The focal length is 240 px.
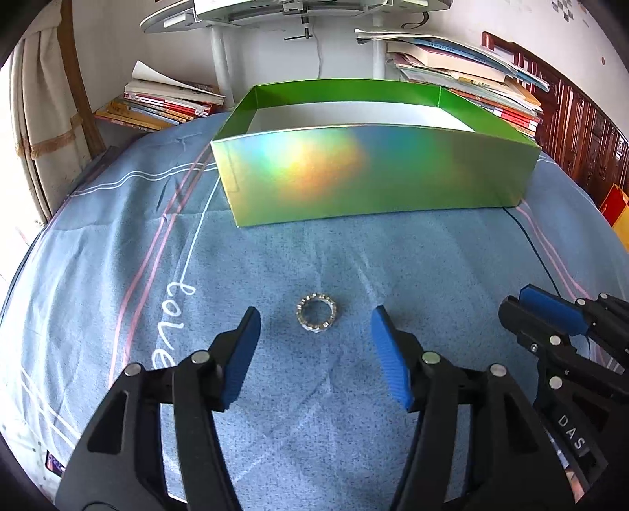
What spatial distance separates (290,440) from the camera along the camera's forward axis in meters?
0.086

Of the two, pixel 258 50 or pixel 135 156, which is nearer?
pixel 135 156

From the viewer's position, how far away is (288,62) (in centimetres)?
44.7

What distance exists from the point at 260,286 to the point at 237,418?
80 millimetres

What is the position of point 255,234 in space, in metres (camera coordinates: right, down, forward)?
(-0.044, -0.011, 0.177)

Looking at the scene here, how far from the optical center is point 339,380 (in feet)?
0.347

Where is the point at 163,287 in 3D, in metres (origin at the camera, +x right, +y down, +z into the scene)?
(-0.107, 0.027, 0.147)

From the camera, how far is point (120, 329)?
12.1 centimetres

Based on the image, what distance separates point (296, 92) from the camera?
27.0cm

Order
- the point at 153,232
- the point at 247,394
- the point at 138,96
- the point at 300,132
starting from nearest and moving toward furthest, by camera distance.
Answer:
the point at 247,394, the point at 300,132, the point at 153,232, the point at 138,96

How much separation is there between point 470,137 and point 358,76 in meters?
0.493

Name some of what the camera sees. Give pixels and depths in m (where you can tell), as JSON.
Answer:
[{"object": "silver beaded ring", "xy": [317, 318]}, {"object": "open green holographic box", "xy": [374, 173], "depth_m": 0.154}]

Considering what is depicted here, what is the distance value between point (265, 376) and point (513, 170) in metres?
0.246

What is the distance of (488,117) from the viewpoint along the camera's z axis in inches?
7.63

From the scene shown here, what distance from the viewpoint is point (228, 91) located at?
1.423ft

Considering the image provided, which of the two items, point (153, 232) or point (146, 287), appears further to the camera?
point (153, 232)

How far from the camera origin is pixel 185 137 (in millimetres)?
347

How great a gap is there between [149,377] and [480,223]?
240 millimetres
